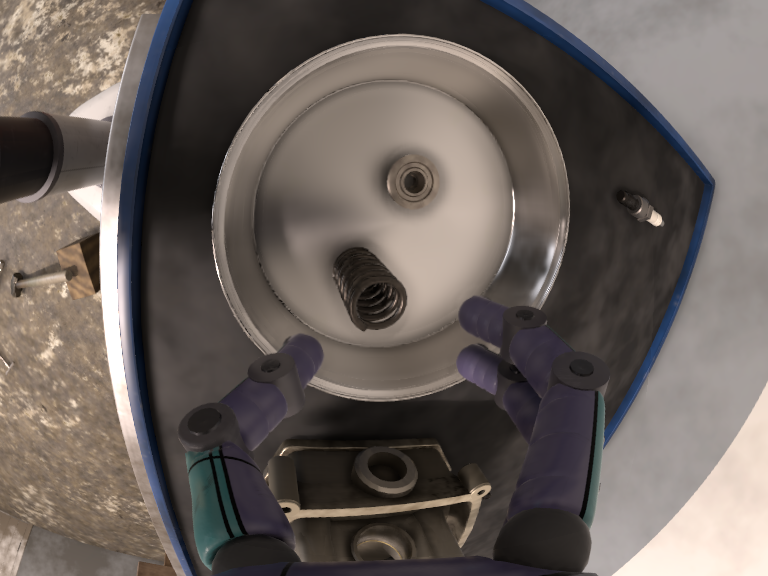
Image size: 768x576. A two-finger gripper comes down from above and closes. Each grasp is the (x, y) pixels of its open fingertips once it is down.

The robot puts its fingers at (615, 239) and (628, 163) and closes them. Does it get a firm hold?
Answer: Yes

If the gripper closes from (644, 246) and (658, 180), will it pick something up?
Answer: No

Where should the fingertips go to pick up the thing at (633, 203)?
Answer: [[621, 228], [633, 178]]

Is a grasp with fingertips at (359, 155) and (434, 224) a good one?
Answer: Yes

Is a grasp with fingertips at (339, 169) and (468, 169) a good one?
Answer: Yes

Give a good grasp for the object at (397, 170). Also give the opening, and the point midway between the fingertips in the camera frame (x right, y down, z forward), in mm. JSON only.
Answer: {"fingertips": [[361, 172], [451, 182]], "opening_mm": 42, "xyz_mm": [11, -48, 143]}

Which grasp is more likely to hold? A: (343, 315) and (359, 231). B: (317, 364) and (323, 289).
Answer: A

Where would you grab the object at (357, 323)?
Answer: [[316, 304], [404, 247]]

